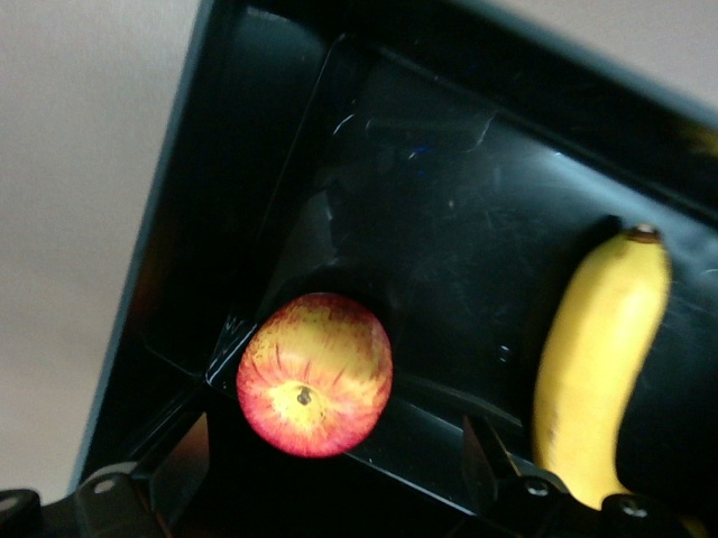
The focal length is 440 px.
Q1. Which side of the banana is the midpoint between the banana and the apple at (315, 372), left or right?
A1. left

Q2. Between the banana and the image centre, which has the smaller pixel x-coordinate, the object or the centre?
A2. the centre

